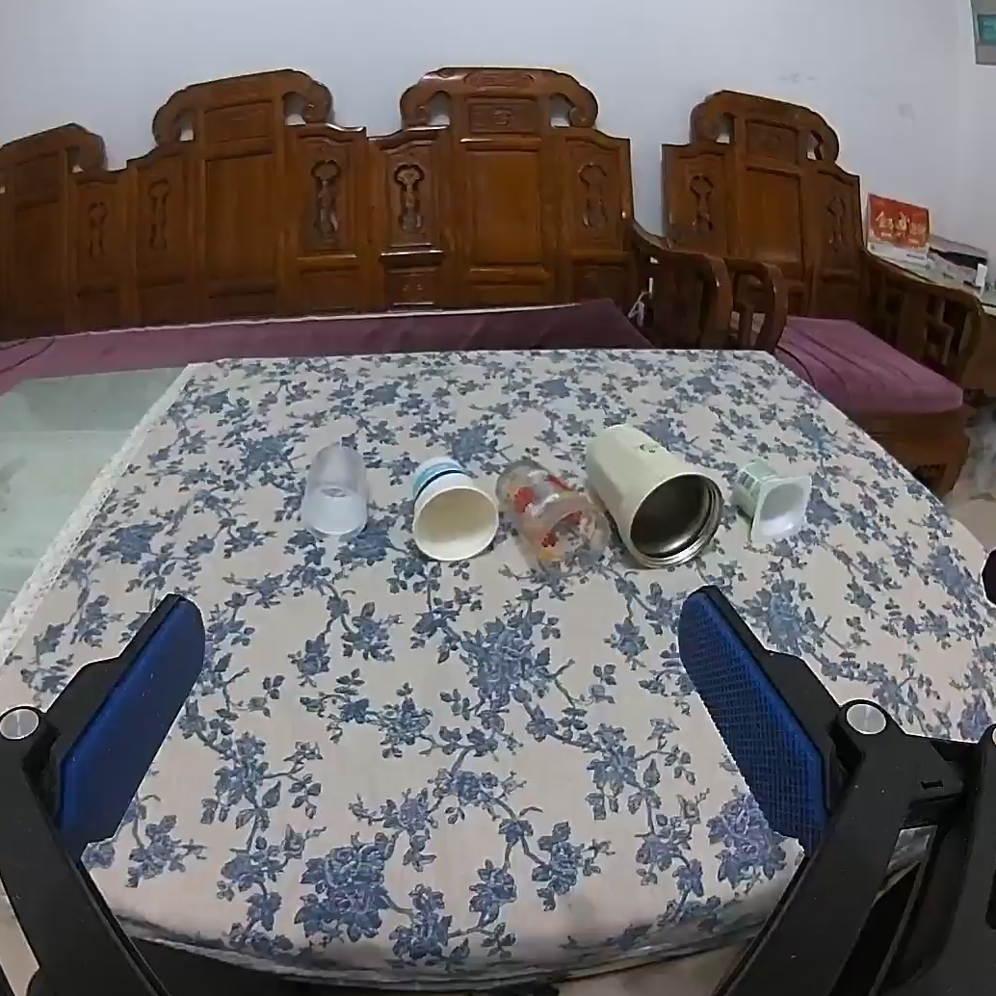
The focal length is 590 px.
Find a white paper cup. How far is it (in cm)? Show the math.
Position in the image: (452, 507)
Edge pixels: (413, 509), (497, 509)
Size in the image = 497 − 413 = 84 px
Physical size ≈ 7.0 cm
Distance from the camera = focal length × physical size ÷ size in the image = 590 × 7.0 ÷ 84 = 49.2 cm
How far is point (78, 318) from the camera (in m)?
1.52
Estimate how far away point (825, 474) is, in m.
0.59
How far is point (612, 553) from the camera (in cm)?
49.4
